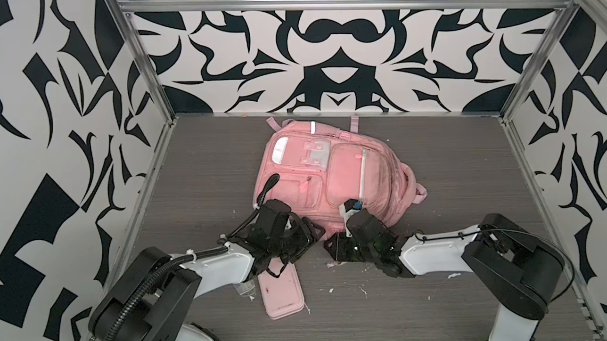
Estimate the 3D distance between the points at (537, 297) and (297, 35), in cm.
87.7
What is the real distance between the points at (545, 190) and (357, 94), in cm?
66.3
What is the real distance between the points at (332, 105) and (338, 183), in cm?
37.8
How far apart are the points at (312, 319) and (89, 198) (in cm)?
60.8
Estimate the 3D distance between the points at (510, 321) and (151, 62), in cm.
114.2
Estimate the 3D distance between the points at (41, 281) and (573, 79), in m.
1.349
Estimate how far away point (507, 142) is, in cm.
120.7
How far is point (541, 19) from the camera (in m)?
1.012
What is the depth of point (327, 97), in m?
1.238
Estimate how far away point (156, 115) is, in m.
1.244
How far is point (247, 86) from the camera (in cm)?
119.3
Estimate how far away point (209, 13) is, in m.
1.005
